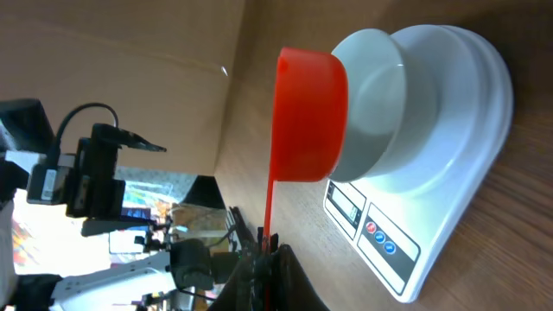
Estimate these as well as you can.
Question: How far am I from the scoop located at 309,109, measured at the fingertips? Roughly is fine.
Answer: 5 centimeters

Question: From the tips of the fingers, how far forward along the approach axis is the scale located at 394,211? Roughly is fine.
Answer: 13 centimeters

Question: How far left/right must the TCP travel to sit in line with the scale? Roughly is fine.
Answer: right: 11 centimeters

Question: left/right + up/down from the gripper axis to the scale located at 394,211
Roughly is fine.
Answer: right: 11 centimeters and down: 8 centimeters

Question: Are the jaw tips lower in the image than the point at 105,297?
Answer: no

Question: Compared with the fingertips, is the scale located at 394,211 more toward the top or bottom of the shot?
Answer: top

